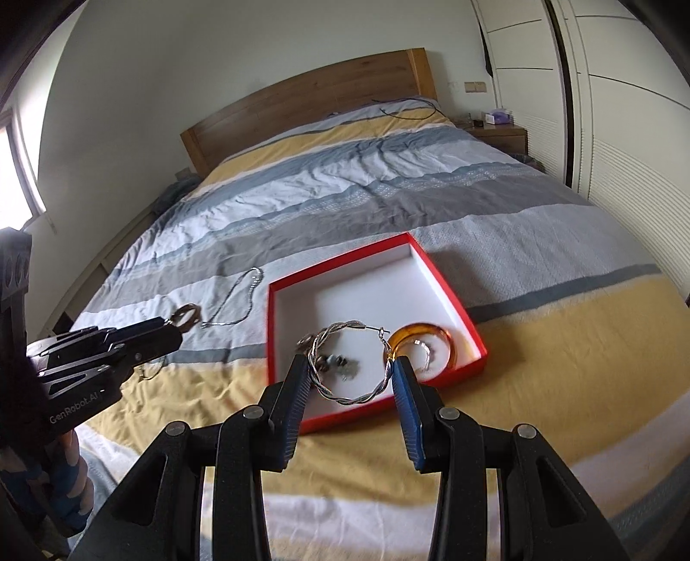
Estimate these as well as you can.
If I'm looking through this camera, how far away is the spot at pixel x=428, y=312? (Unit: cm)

29.2 cm

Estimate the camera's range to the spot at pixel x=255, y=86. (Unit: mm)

1319 mm

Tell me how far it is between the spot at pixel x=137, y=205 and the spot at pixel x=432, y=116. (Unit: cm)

214.9 cm

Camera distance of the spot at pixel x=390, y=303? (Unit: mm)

317 mm

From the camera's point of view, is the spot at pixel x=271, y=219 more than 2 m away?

no

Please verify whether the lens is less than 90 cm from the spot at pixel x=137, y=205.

no

